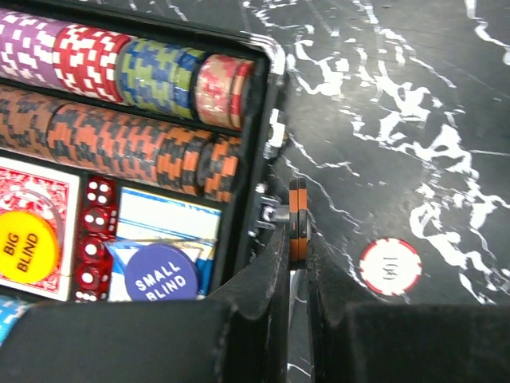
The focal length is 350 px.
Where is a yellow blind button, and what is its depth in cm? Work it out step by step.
Pixel: (22, 241)
Edge pixels: (23, 211), (23, 282)
Apparent size = 282 - 211 = 71 px
Actual size: about 4.8 cm
Distance = focal length * actual size / apparent size = 350 * 4.8 / 71 = 23.7 cm
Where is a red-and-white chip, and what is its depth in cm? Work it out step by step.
Pixel: (390, 266)
Edge pixels: (369, 245), (411, 287)
Apparent size = sqrt((411 - 369)^2 + (287 - 245)^2) = 59 px
Actual size: about 4.1 cm
Distance = focal length * actual size / apparent size = 350 * 4.1 / 59 = 24.3 cm
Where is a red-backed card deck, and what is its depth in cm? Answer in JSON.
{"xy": [17, 181], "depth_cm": 22.4}
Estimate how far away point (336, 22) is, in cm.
21.3
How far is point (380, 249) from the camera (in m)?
0.23
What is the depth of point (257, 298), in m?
0.08
